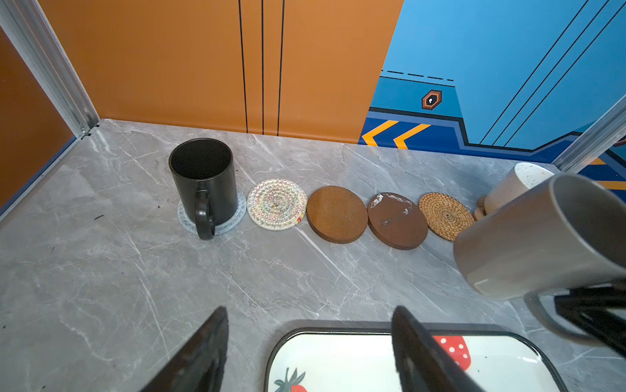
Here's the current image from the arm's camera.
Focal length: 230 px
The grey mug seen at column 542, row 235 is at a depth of 18.3 cm.
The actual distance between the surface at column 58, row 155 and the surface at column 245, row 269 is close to 45.0 cm.
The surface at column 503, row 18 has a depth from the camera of 41.4 cm.
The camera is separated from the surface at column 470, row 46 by 44.5 cm.
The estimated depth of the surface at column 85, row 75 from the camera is 44.9 cm.
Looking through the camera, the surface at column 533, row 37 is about 43.9 cm away.
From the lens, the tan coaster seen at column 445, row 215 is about 44.9 cm away.
